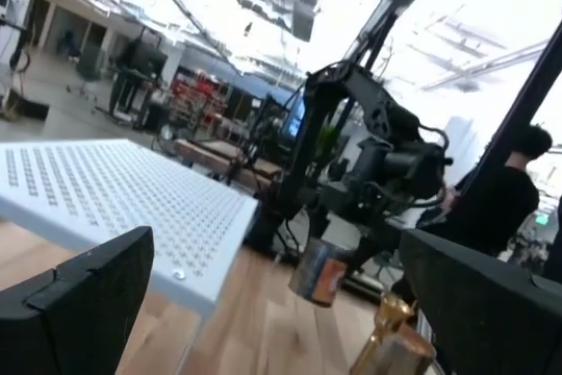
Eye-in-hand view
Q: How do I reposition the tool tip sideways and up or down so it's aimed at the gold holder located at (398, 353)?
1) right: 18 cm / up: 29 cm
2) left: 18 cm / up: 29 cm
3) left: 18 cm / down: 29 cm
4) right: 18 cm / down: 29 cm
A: 4) right: 18 cm / down: 29 cm
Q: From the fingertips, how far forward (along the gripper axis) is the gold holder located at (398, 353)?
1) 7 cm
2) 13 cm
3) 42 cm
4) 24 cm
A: 4) 24 cm
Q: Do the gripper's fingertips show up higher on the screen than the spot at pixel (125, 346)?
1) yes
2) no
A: 1) yes
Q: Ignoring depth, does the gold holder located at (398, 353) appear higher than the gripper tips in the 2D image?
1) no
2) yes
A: 1) no
